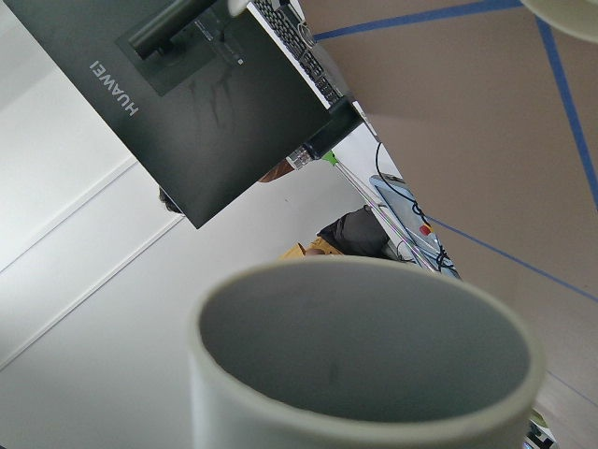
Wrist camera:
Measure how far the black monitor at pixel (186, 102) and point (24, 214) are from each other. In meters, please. 2.077 metres
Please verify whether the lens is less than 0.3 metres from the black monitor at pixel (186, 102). no
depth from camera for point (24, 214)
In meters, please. 2.347 metres
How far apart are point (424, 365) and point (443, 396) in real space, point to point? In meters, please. 0.010 metres
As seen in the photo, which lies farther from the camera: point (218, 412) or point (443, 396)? point (443, 396)
